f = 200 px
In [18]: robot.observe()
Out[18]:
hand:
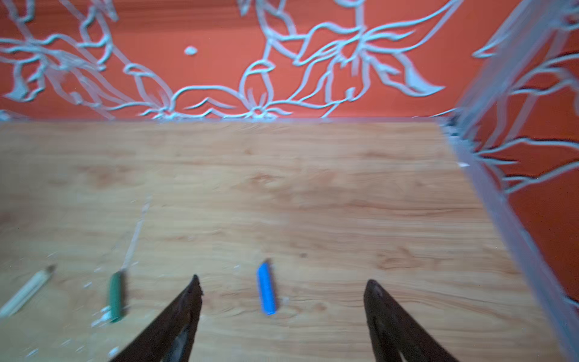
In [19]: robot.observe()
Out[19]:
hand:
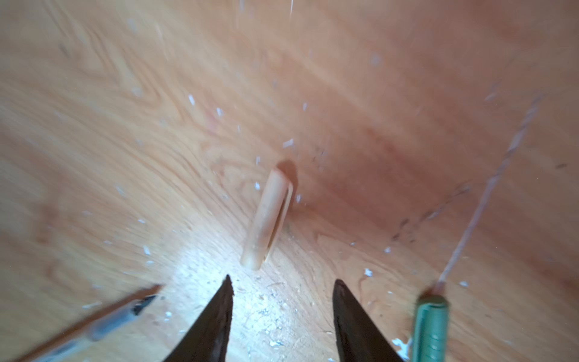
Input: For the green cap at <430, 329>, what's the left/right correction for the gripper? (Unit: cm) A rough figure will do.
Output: right: 9
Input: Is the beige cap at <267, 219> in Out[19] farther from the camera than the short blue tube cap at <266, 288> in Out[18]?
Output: no
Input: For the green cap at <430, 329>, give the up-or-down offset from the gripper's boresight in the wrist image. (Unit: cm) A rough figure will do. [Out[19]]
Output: down: 5
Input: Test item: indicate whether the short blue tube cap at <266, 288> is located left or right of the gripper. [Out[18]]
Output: left
